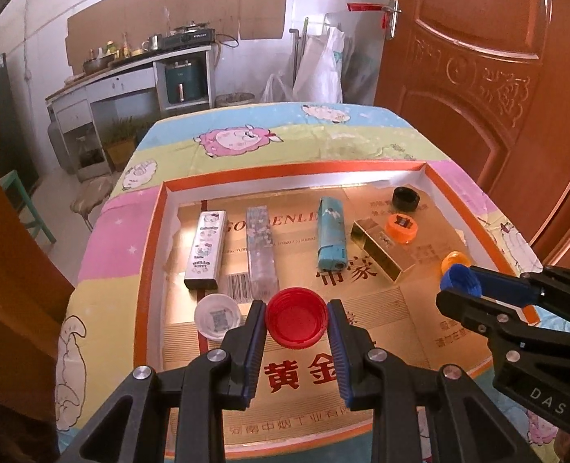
true distance the spot at pixel (x=331, y=396) to the spot at pixel (x=272, y=124) (mm) = 391
the spot at pixel (x=510, y=295) → the spot at pixel (x=337, y=394) length (mm) = 128
the spot at pixel (x=435, y=320) z-depth (mm) = 158
the spot at pixel (x=200, y=385) distance from lens (mm) = 60
the spot at pixel (x=272, y=124) depth (mm) = 396
